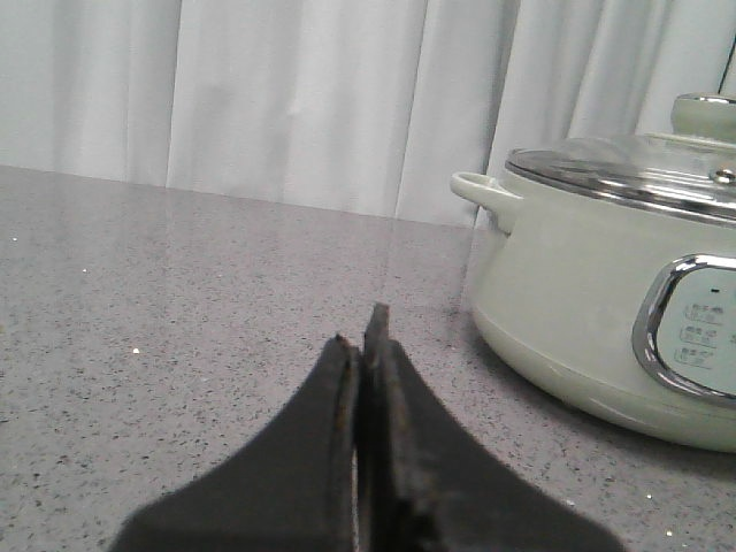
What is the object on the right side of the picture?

It is a pale green cooking pot with a lid.

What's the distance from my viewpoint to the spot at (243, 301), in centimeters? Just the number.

44

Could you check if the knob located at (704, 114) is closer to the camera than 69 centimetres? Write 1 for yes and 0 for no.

1

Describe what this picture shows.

A pale green lidded pot sits on a speckled gray surface in front of a white curtain-like backdrop, with dark, blurry gripper fingers at the bottom of the view.

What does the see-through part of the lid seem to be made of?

Clear glass.

